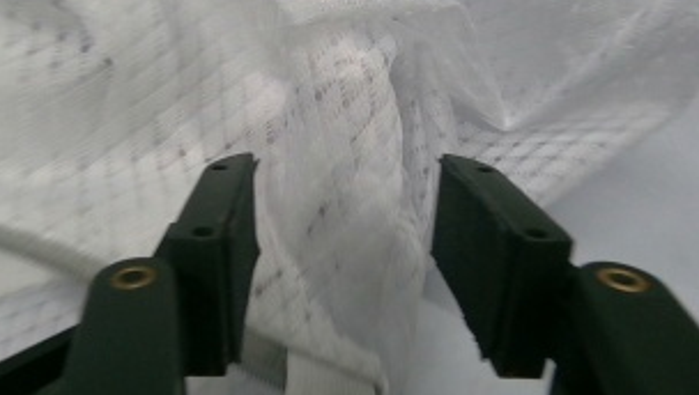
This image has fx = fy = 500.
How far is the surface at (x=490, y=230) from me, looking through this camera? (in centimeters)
8.1 centimeters
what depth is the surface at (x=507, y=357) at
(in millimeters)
80 millimeters
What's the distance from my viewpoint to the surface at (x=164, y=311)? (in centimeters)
6.1 centimeters
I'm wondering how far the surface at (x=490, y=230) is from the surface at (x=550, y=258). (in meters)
0.010 meters
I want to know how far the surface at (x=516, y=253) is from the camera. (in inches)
3.0 inches
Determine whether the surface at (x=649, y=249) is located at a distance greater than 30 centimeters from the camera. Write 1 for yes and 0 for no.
0
